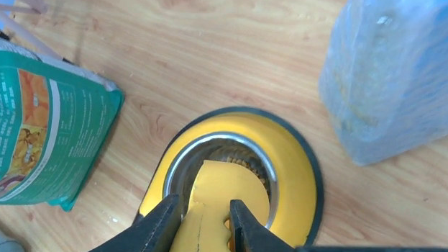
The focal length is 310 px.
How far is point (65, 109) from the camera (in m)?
0.367
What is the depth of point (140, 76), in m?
0.464
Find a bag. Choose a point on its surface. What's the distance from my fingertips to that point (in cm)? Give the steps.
Where the fingertips would meet: pixel (204, 204), depth ≈ 14.9 cm
Bag: pixel (17, 111), depth ≈ 30.8 cm
Ahead = object depth − fingertip depth = 30.8 − 14.9 = 15.9 cm
Right of the fingertips ≈ -19.5 cm
Down from the fingertips ≈ -7.4 cm
Total distance = √(ahead² + right² + down²) = √(15.9² + (-19.5)² + (-7.4)²) = 26.2 cm
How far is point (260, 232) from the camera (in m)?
0.098
